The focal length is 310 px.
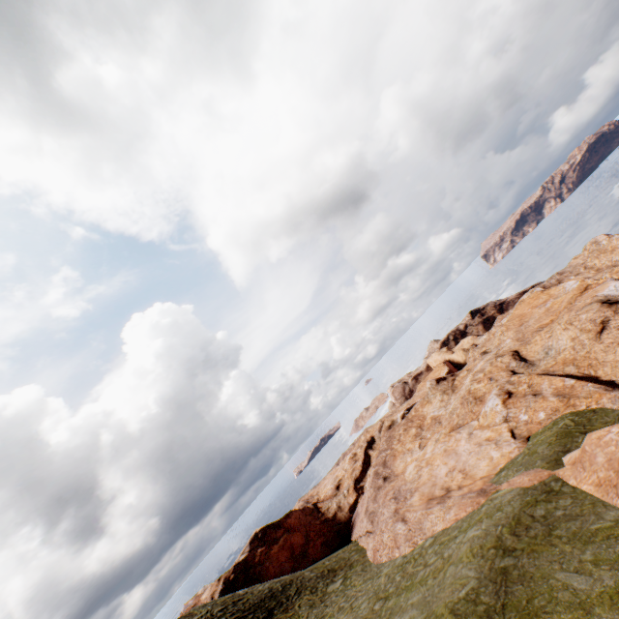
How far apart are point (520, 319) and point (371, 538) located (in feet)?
106

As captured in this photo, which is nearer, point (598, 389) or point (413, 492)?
point (598, 389)

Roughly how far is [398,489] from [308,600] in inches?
478

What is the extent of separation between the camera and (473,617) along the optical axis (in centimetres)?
1060

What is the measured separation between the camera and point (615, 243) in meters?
48.7

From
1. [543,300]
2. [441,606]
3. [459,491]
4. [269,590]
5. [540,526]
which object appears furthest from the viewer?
[543,300]

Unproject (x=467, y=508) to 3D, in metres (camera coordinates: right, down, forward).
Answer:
(9.77, 12.28, 19.12)

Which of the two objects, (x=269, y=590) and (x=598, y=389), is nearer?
(x=598, y=389)

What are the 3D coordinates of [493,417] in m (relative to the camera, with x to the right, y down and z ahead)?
(15.98, 9.35, 26.84)

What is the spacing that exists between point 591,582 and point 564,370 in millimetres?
21468

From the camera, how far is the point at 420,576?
53.3 feet

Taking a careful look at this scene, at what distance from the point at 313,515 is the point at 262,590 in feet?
79.4

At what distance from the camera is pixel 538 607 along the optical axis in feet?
31.7

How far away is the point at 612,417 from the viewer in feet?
58.7

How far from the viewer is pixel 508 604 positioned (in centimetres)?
1038

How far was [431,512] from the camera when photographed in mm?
21797

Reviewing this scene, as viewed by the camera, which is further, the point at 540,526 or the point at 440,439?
the point at 440,439

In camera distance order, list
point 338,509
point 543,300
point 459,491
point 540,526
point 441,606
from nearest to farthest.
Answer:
1. point 441,606
2. point 540,526
3. point 459,491
4. point 543,300
5. point 338,509

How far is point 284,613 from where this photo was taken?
23516mm

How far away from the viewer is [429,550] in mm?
18484

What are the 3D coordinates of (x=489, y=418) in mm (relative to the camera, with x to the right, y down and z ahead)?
(15800, 9531, 27109)

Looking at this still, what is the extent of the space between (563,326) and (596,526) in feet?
72.7

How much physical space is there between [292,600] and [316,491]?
45.6 meters
